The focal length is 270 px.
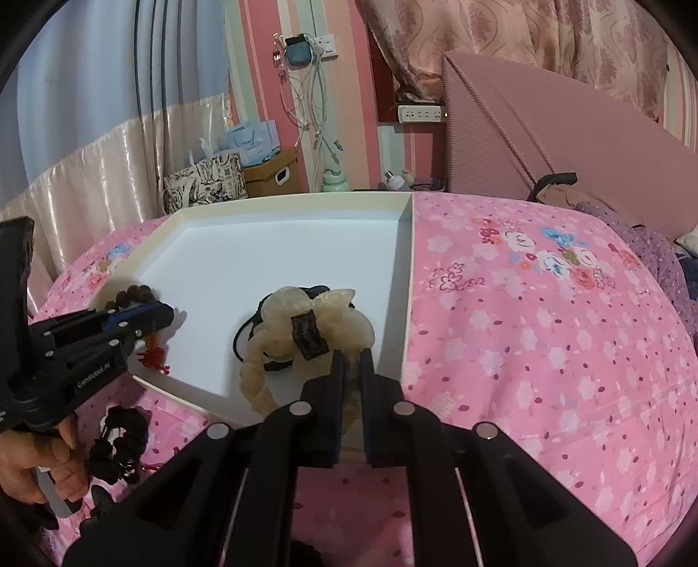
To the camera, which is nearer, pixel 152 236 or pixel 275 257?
pixel 275 257

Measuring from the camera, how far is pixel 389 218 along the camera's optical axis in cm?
28.0

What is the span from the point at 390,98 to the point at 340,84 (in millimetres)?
179

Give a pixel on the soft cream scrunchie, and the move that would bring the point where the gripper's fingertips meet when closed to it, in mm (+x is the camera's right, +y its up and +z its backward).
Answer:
[306,336], offset (-24, 10, -9)

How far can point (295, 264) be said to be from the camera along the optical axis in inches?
9.62

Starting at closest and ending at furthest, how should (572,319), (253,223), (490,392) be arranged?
(490,392) → (572,319) → (253,223)

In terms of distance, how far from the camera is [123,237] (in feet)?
1.250

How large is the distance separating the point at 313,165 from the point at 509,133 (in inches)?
28.13

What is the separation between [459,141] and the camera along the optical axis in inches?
26.66

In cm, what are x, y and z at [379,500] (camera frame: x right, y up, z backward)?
(1.4, -10.3, -9.9)

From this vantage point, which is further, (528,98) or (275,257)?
(528,98)

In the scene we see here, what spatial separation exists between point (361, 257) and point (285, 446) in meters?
0.195

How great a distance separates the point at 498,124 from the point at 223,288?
854mm

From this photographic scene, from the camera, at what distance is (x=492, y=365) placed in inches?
5.50

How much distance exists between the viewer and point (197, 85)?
65.0cm

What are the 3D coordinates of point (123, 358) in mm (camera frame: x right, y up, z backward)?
(-129, -41, -108)

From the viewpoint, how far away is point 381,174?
0.934m

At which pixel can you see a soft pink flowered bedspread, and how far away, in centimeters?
(545, 332), 14.7 centimeters

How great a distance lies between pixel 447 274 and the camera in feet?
0.671
